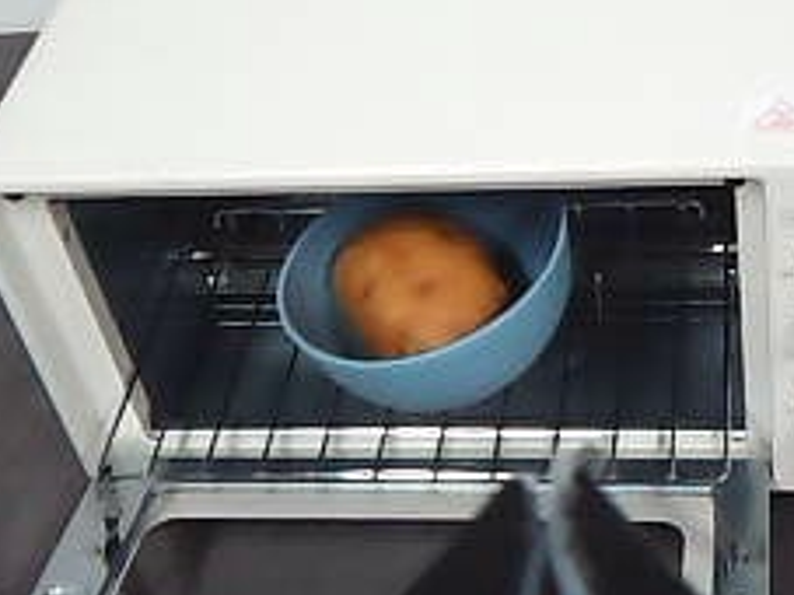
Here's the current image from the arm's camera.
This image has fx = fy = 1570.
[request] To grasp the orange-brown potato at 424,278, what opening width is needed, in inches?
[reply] approx. 2.5 in
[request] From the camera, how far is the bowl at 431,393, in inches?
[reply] approx. 24.6 in
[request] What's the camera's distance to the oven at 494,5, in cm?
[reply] approx. 62.2 cm
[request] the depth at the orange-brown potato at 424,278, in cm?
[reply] approx. 60.2 cm
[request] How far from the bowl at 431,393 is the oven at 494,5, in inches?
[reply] approx. 6.1 in
